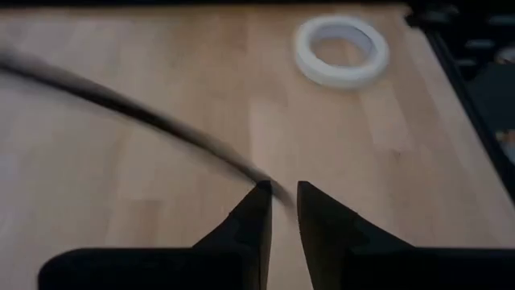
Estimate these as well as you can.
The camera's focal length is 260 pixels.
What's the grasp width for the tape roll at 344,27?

113 millimetres

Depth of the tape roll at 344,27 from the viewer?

339 millimetres

